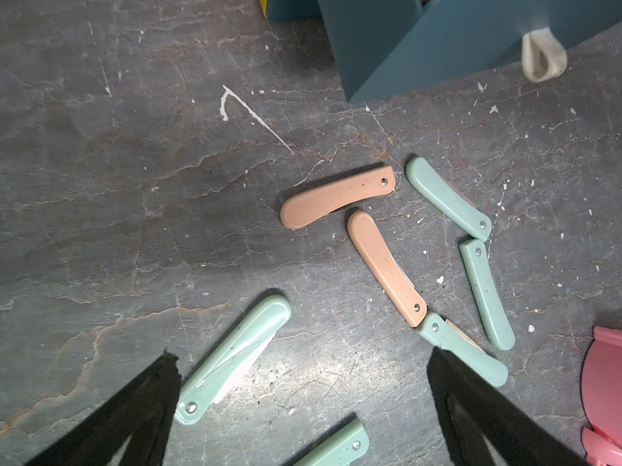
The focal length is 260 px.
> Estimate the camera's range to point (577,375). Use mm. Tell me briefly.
Roughly 272 mm from the viewpoint.
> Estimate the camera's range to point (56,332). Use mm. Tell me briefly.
Roughly 160 mm from the viewpoint.
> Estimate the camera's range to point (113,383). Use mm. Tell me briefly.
Roughly 168 mm from the viewpoint.
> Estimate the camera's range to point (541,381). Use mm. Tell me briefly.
Roughly 260 mm from the viewpoint.
